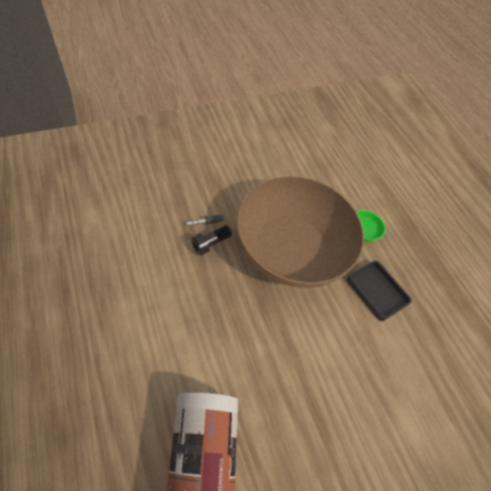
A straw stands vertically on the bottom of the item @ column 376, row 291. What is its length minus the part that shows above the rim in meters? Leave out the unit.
0.009
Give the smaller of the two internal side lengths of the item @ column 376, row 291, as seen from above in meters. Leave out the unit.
0.051
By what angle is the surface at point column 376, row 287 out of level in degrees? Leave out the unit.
0
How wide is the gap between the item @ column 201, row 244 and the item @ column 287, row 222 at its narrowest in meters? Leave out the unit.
0.015
